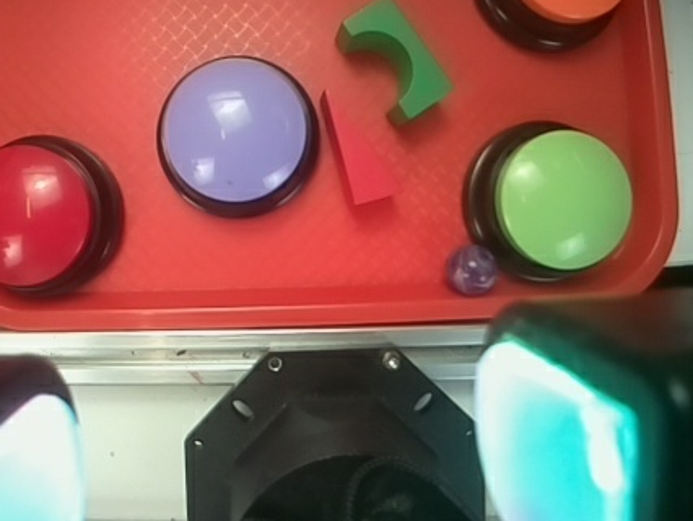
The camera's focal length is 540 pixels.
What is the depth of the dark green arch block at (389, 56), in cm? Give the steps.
Actual span ≈ 6.1 cm
Endpoints: (358, 12), (427, 109)
Span in pixels = √((427 − 358)² + (109 − 12)²) = 119 px
Depth = focal length × actual span / span in pixels = 540 × 6.1 / 119 = 27.7 cm
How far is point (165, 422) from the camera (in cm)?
29.0
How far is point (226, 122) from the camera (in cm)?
26.7
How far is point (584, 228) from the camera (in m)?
0.264
